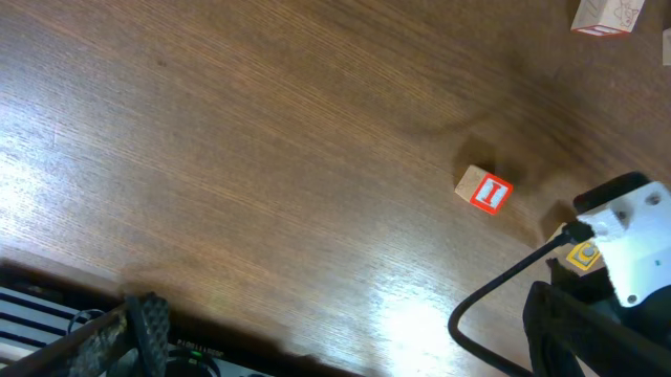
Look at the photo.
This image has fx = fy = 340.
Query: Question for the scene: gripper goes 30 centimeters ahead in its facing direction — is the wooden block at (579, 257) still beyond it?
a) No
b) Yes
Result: a
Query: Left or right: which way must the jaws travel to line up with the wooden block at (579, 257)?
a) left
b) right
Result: b
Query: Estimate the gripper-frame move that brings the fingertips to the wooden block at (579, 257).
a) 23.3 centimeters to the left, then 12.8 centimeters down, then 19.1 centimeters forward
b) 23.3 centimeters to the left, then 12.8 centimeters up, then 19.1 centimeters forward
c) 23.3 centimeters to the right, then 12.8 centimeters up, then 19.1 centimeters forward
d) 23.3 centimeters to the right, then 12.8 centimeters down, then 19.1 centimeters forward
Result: d
